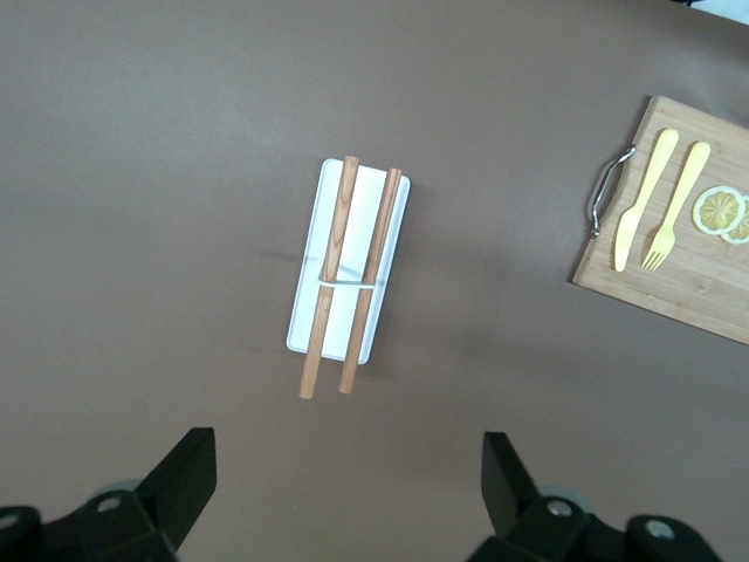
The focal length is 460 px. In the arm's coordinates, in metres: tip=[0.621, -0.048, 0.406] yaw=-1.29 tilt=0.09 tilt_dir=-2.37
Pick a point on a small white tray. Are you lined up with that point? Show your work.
Small white tray: at (352, 265)
Where the gripper would land: (355, 286)
Offset right in the image ~ -0.003 m
Offset up in the image ~ 0.022 m
Image right, in the arm's axes = (cos(yaw), sin(yaw)) = (cos(-1.29), sin(-1.29)) = (0.277, -0.961)
Image up, in the arm's axes = (-sin(yaw), cos(yaw)) = (0.961, 0.277)
Move = offset right * image right + offset up * image up = -0.003 * (0.277, -0.961) + 0.022 * (0.961, 0.277) = (0.020, 0.009) m
Target = tip + move = (0.621, -0.048) + (0.020, 0.009) = (0.641, -0.039) m
Length of the move = sqrt(0.020**2 + 0.009**2) = 0.022 m
Lined up (within 0.02 m)? 0.022 >= 0.02, so no
